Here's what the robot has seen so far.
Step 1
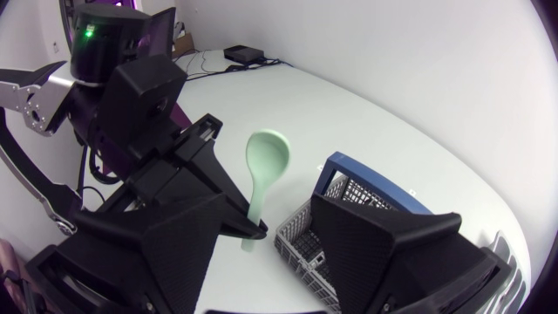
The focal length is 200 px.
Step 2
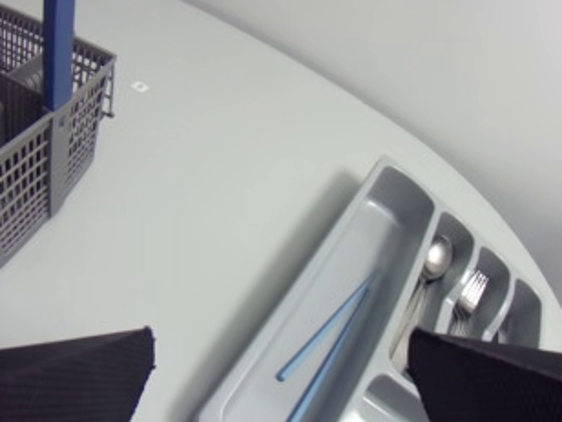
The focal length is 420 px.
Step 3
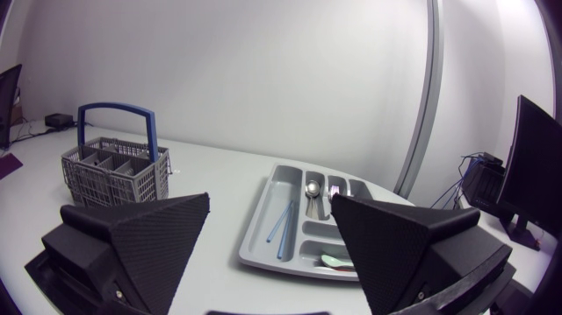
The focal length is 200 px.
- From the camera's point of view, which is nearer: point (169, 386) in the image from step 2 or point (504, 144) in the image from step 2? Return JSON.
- {"value": "point (169, 386) in the image from step 2"}
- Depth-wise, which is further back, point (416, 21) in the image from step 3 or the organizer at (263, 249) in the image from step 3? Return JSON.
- {"value": "point (416, 21) in the image from step 3"}
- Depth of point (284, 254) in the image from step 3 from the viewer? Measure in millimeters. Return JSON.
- {"value_mm": 310}
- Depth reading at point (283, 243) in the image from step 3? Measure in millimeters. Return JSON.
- {"value_mm": 337}
